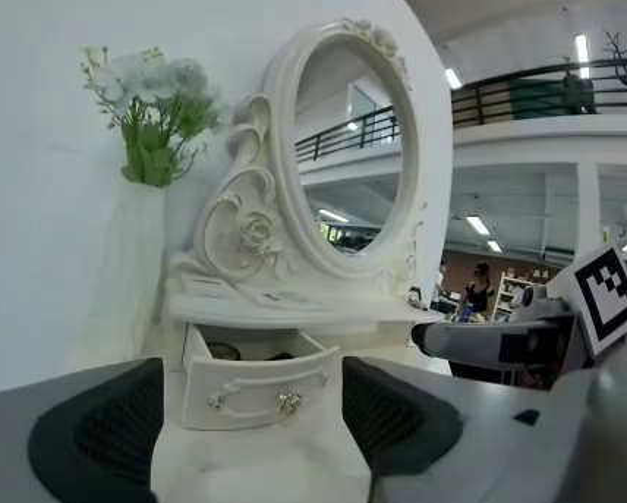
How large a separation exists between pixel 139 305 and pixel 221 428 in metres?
0.155

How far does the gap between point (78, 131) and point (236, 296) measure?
1.166 feet

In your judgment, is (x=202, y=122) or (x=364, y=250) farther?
(x=364, y=250)

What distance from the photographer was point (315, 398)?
22.8 cm

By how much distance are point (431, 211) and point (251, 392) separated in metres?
0.873

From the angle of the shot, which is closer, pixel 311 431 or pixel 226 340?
pixel 311 431

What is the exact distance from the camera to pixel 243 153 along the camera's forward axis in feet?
1.073

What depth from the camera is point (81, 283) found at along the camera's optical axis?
0.218 metres

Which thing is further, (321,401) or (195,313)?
(321,401)

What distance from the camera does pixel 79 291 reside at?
0.710 ft

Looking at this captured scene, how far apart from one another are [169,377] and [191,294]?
0.336 feet

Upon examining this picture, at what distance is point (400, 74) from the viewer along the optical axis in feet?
1.834

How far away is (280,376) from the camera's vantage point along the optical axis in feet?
0.585

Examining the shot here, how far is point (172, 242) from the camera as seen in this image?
0.306 meters

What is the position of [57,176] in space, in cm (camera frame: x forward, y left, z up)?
(17.7, 36.3, 11.6)

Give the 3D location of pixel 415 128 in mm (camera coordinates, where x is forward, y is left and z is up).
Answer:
(638, -329, 373)

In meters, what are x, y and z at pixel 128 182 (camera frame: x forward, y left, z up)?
(0.170, 0.187, 0.074)

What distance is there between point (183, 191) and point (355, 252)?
41.0 cm

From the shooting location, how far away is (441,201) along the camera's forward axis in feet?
2.967

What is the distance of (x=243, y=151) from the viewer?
32.7 cm

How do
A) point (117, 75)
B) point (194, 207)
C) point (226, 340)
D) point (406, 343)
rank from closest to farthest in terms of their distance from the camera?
1. point (117, 75)
2. point (226, 340)
3. point (194, 207)
4. point (406, 343)

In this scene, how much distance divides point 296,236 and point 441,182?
2.591 feet

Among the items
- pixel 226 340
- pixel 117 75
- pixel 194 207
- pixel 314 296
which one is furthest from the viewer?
pixel 314 296
